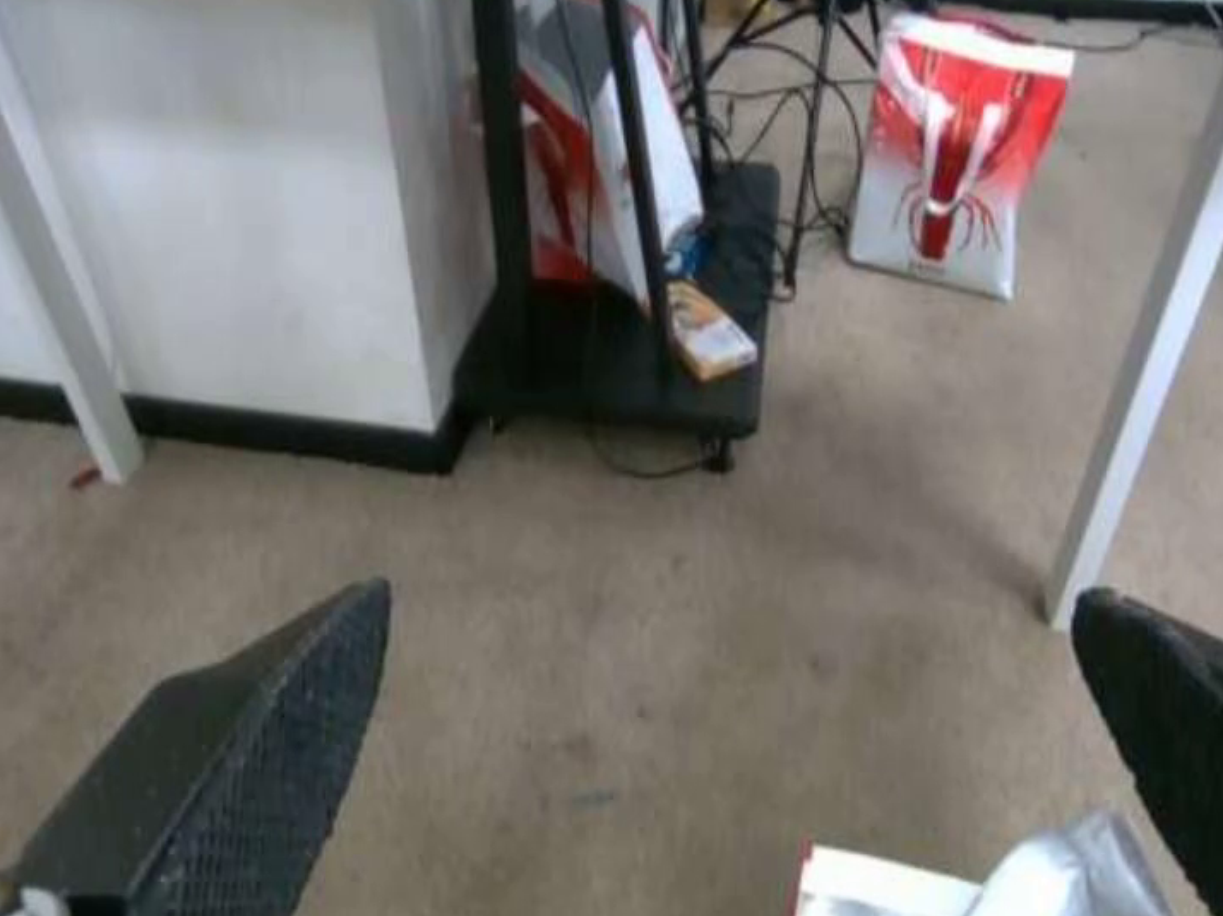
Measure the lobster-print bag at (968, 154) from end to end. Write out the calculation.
True span ≈ 25.9 cm
Opposite edges: (868, 130), (1031, 170)
Span in the image = √((1031 − 868)² + (170 − 130)²) = 168 px
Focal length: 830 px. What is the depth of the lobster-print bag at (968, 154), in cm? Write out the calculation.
Distance from the camera = focal length × true span / span in the image = 830 × 25.9 / 168 = 128.0 cm
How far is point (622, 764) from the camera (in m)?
0.83
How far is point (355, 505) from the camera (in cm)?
105.5
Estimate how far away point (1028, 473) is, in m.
1.13
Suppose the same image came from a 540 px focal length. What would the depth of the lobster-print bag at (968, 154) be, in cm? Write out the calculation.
Distance from the camera = focal length × true span / span in the image = 540 × 25.9 / 168 = 83.2 cm
